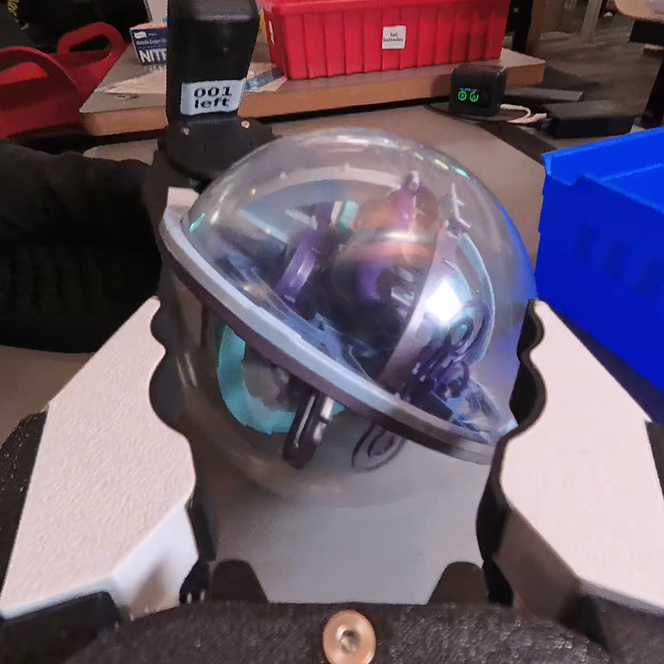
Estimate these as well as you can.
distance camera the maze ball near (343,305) About 13.0 cm.
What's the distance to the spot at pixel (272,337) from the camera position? That's 11.6 cm.
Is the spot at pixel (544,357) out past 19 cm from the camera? No
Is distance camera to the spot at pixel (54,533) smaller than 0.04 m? No
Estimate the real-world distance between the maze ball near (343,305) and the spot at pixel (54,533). ~8.6 cm
